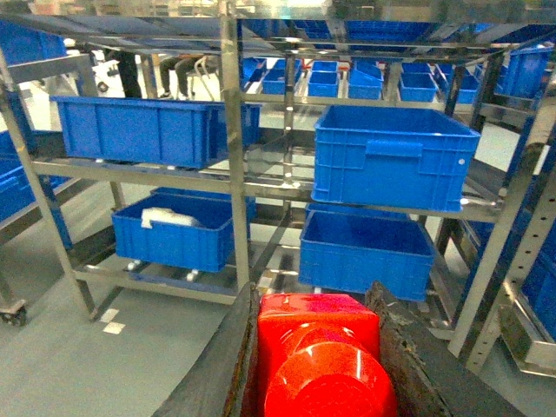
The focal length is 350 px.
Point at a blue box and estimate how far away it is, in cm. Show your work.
Pixel: (380, 155)
Edge pixels: (315, 151), (469, 162)
Apparent span = sqrt((469 - 315)^2 + (162 - 151)^2) = 154 px
Real span ≈ 30.8 cm
Depth = focal length * real span / apparent span = 350 * 30.8 / 154 = 70.0 cm
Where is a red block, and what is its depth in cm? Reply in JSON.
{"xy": [319, 367], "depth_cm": 6.7}
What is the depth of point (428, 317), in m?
1.149
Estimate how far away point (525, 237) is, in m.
0.865
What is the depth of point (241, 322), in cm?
8.0
